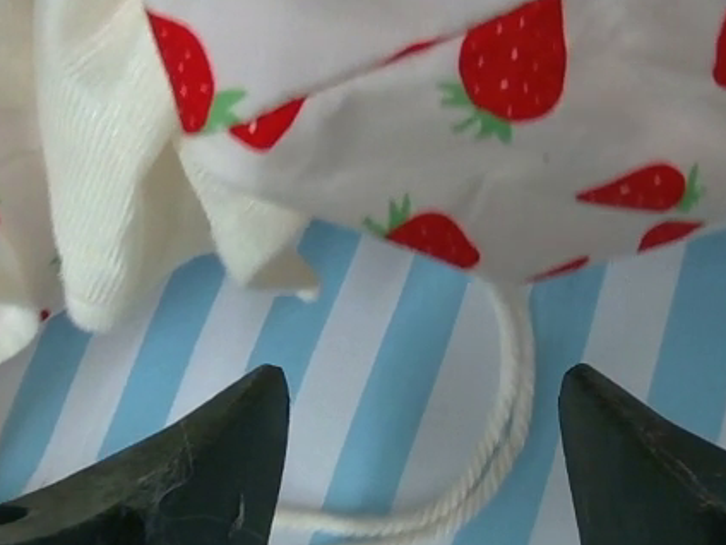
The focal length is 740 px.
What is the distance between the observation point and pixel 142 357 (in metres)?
0.247

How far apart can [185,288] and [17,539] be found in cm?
18.8

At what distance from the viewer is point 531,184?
10.6 cm

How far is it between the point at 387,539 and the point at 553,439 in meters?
0.053

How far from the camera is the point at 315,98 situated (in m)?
0.092

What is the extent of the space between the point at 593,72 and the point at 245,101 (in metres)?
0.044

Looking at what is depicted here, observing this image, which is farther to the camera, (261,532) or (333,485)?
(333,485)

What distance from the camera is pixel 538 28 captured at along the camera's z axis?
89 mm

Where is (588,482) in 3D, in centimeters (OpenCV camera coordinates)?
(3.7, 3.4, 11.8)

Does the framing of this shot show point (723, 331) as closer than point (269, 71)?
No

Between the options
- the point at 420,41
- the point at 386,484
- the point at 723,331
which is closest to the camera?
the point at 420,41

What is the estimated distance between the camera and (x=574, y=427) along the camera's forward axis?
0.131 metres

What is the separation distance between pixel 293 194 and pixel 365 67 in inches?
0.80

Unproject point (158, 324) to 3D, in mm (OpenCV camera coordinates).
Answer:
(-67, 17, 249)

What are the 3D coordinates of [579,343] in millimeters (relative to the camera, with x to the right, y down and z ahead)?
(60, 20, 201)

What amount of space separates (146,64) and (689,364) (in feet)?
0.491

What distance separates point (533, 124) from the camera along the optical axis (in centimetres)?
9.8

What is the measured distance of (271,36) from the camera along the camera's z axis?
0.090 m

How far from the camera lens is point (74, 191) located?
134mm

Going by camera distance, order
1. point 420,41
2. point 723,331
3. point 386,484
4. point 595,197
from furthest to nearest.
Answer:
point 386,484 → point 723,331 → point 595,197 → point 420,41

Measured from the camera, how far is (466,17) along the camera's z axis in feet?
0.288

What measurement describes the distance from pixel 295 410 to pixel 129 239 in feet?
0.333

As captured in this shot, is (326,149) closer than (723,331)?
Yes
